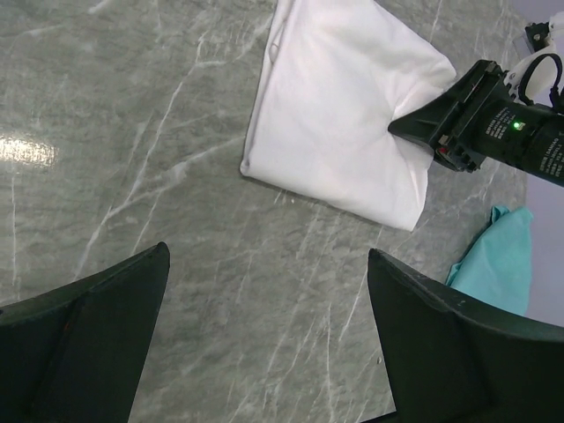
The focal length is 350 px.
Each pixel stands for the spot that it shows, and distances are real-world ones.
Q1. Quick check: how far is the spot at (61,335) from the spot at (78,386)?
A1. Best guess: 1.7 cm.

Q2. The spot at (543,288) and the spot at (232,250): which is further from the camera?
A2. The farther one is the spot at (543,288).

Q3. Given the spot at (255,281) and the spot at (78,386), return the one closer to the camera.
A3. It looks like the spot at (78,386) is nearer.

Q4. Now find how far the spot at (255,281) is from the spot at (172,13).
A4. 24.5 cm or so.

